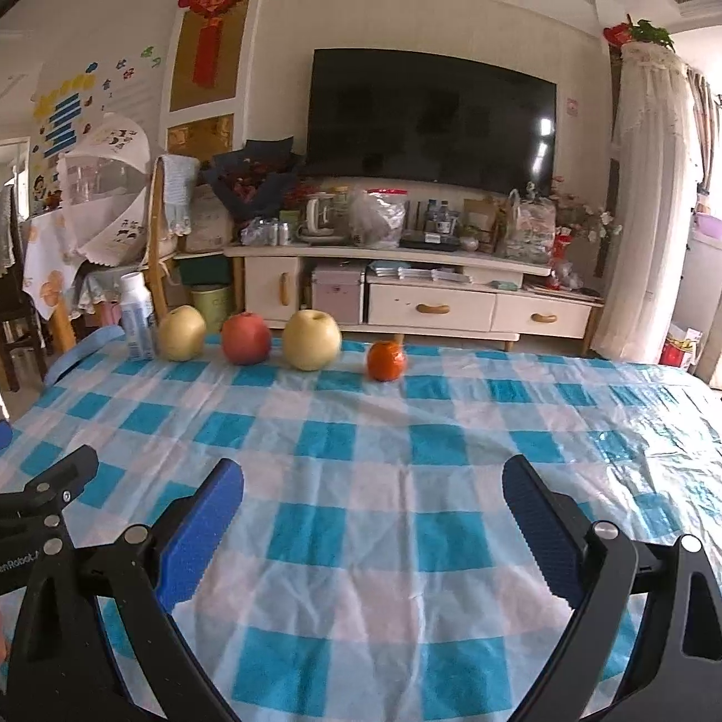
> How far should the jaws open to grab the apple seen at 312,339?
1: 78 millimeters
2: 115 millimeters
1
> Estimate the distance from the camera to the apple seen at 312,339.
1: 63 millimeters
2: 423 millimeters
3: 224 millimeters
4: 118 millimeters
2
> Taking depth into account, what's the distance between the apple seen at 312,339 and the white bottle seen at 137,306?
1: 165 millimeters
2: 280 millimeters
3: 97 millimeters
2
